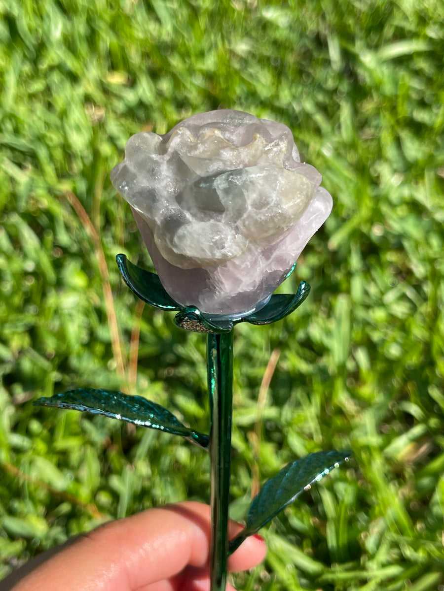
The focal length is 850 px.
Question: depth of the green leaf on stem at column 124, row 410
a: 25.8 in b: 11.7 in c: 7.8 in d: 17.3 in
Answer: c: 7.8 in

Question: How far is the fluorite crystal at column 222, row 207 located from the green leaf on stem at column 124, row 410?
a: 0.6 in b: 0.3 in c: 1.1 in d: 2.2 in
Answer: d: 2.2 in

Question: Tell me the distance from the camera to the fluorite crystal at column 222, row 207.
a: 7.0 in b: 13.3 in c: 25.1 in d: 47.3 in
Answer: a: 7.0 in

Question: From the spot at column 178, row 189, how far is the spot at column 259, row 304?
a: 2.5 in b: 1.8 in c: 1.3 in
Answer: c: 1.3 in

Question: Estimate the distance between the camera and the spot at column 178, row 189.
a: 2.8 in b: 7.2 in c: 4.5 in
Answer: b: 7.2 in

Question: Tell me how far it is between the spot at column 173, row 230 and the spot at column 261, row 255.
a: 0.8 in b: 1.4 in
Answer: a: 0.8 in

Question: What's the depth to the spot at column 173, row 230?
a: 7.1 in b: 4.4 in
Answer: a: 7.1 in

